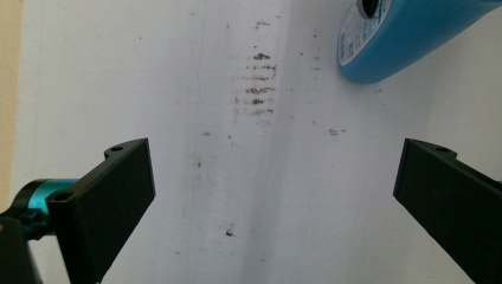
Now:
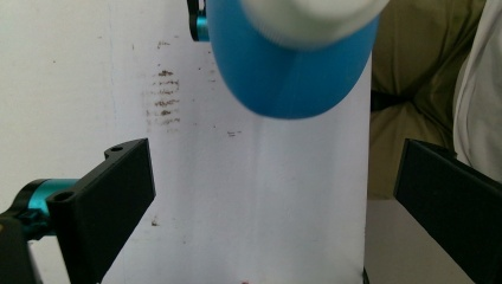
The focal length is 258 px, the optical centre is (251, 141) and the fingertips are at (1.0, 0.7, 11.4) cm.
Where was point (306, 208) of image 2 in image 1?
[420, 233]
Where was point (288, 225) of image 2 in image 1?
[395, 252]
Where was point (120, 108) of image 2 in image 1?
[205, 93]
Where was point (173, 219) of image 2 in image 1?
[253, 230]
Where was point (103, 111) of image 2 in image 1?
[186, 95]
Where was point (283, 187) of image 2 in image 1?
[393, 203]
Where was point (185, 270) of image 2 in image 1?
out of view
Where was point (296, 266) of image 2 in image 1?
out of view
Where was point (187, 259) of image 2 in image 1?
[264, 281]
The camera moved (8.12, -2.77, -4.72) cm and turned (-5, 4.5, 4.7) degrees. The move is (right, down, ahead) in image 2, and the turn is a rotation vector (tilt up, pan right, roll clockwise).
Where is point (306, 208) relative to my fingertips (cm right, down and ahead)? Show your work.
Match in image 1: (420, 233)
Lens distortion: small
Corrected for the turn = (420, 233) rotated by (5, -4.5, -4.7) degrees = (394, 193)
Shift in x = 394 - 306 = 88 px
Pixels from centre = 394 - 251 = 143 px
Depth = (focal length × move right - pixels from centre × move ahead) / shift = (258 × 8.12 - 143 × (-4.72)) / 88 = (2094.96 - (-674.96)) / 88 = 2769.92 / 88 = 31.5 cm
Right of the camera = (x - centre x) × depth / focal length = (306 - 251) × 31.5 / 258 = 6.7 cm
Down from the camera = (y - centre y) × depth / focal length = (208 - 141) × 31.5 / 258 = 8.2 cm
Offset = (right, down, depth) - fingertips = (6.7, 8.2, 31.5) - (1.0, 0.7, 11.4) = (5.7, 7.5, 20.1) cm
Between the fingers? no
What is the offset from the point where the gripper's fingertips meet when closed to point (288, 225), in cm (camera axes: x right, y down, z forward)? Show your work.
Match in image 1: (395, 252)
Lens distortion: small
Corrected for the turn = (395, 252) rotated by (5, -4.5, -4.7) degrees = (373, 212)
Shift in x = 373 - 288 = 85 px
Pixels from centre = 373 - 251 = 122 px
Depth = (focal length × move right - pixels from centre × move ahead) / shift = (258 × 8.12 - 122 × (-4.72)) / 85 = (2094.96 - (-575.84)) / 85 = 2670.8 / 85 = 31.4 cm
Right of the camera = (x - centre x) × depth / focal length = (288 - 251) × 31.4 / 258 = 4.5 cm
Down from the camera = (y - centre y) × depth / focal length = (225 - 141) × 31.4 / 258 = 10.2 cm
Offset = (right, down, depth) - fingertips = (4.5, 10.2, 31.4) - (1.0, 0.7, 11.4) = (3.5, 9.5, 20.0) cm
Between the fingers? no
